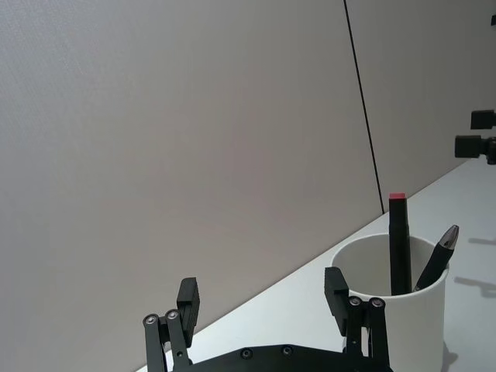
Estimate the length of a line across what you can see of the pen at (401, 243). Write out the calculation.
True span ≈ 1.6 cm
Edge pixels: (389, 244), (409, 243)
Span in pixels = √((409 - 389)² + (244 - 243)²) = 20 px
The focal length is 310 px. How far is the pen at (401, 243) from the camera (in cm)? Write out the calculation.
Depth = focal length × true span / span in pixels = 310 × 1.6 / 20 = 24.8 cm
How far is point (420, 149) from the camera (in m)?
0.57
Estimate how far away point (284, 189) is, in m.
0.43
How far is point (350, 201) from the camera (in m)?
0.50
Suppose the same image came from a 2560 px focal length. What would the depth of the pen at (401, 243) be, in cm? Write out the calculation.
Depth = focal length × true span / span in pixels = 2560 × 1.6 / 20 = 204.8 cm
